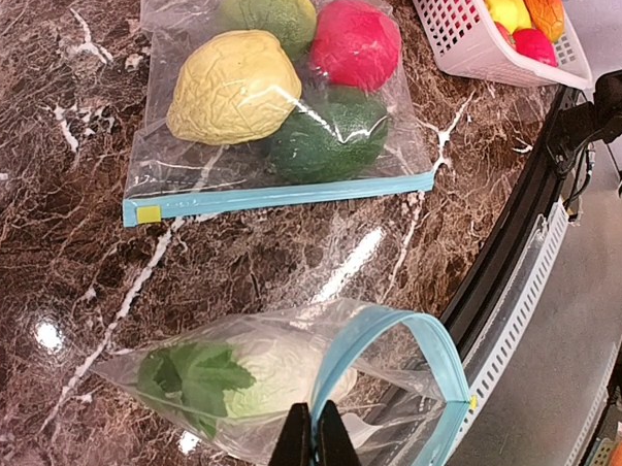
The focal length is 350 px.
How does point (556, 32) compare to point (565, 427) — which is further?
point (565, 427)

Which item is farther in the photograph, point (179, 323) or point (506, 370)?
point (506, 370)

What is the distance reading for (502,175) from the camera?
36.9cm

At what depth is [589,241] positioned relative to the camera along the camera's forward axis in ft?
1.52

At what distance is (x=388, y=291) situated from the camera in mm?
284

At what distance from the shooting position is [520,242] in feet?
1.21

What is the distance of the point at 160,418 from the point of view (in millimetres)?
202

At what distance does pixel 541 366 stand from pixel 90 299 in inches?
19.38

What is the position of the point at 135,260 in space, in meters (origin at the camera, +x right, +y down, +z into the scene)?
(-0.113, 0.018, 0.210)

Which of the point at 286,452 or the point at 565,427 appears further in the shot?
the point at 565,427

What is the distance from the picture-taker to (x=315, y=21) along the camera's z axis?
21.5 cm

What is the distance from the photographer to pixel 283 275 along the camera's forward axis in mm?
249

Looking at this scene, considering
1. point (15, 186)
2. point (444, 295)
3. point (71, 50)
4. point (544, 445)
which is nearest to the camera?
point (15, 186)

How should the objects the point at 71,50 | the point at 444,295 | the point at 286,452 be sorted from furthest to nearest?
the point at 444,295 > the point at 71,50 > the point at 286,452

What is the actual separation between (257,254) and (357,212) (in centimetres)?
8.8

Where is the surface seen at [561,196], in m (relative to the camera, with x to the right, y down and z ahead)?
(0.369, -0.053, 0.430)

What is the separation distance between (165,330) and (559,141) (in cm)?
54.9

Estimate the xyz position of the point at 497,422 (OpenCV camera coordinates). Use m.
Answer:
(0.215, 0.218, 0.329)

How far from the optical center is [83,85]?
7.94 inches

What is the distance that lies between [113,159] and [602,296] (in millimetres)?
725

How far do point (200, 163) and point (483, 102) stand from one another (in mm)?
334

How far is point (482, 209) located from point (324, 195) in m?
0.20

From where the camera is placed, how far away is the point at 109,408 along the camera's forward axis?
0.19 m
